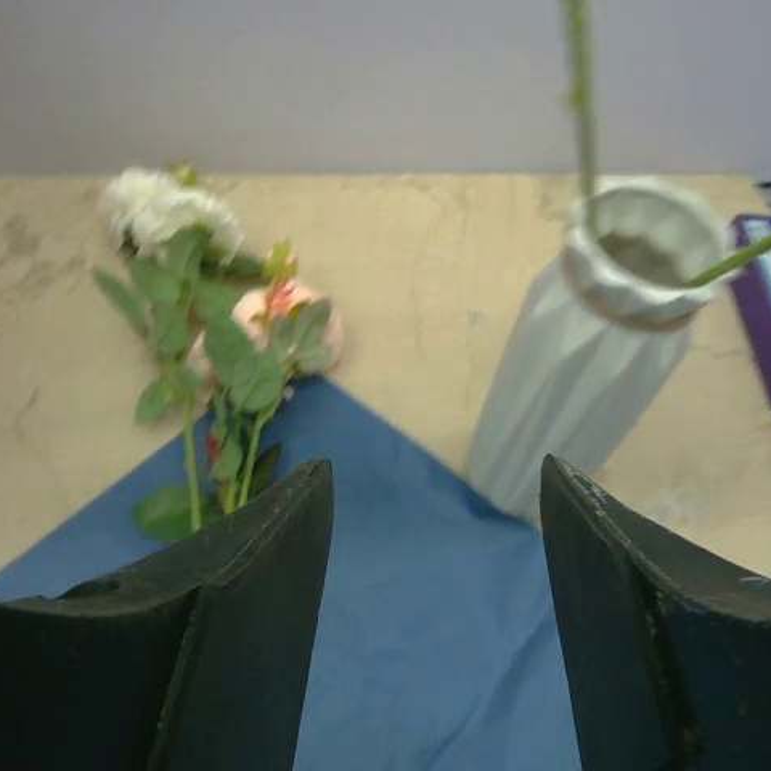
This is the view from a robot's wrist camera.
Were both items moved onto the same ray from the camera without changing their distances, which would be the occluder, the bouquet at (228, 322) or the vase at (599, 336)? Answer: the vase
If the camera photo were rotated 180 degrees, which side of the bouquet would the vase appear on: left or right? Answer: left
If a tracker's offset is estimated x minus true x (rightward positive), and it put the estimate on the vase when the truth was the bouquet, is the offset positive or negative? Answer: positive
If the arm drove the camera straight at either of the vase or the bouquet at the same speed, which would leave more time to stop before impact? Answer: the bouquet
